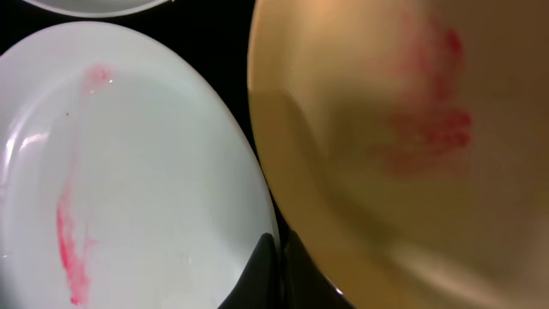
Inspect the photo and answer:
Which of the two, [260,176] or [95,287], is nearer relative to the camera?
[260,176]

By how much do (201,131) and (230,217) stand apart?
35 millimetres

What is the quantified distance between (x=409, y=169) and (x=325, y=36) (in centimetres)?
5.3

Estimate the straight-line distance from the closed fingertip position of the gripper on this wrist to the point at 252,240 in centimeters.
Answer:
1.1

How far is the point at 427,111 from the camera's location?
0.308ft

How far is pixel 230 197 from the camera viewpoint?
0.106m

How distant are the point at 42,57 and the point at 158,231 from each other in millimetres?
94

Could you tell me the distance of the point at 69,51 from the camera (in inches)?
4.74

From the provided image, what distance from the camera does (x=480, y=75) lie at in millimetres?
91

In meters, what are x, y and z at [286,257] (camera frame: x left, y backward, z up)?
(-0.004, -0.074, -0.028)

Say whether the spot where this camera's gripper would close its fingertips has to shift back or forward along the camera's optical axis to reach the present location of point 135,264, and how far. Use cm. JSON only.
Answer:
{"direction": "forward", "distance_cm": 2.9}

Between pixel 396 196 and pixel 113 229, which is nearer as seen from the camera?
pixel 396 196

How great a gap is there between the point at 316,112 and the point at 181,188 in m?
0.063

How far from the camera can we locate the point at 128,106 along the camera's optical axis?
11.9 cm

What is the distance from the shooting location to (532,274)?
0.088 meters

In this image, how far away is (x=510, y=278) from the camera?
88 millimetres

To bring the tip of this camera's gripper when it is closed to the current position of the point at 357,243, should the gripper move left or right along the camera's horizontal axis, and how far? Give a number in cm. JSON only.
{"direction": "right", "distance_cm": 2.9}

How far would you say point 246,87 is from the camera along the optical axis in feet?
0.387

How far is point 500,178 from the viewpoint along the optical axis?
0.091m

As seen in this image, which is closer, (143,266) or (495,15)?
(495,15)

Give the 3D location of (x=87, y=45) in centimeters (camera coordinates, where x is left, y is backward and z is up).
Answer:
(7.8, -11.7, 4.5)

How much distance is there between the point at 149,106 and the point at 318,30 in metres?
0.074

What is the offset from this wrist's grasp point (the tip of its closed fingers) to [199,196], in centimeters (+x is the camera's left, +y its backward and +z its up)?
(2.9, -1.8, 1.7)

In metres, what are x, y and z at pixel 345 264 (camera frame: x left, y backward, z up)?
(-0.023, -0.088, -0.035)

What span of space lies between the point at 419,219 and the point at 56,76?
0.165 m
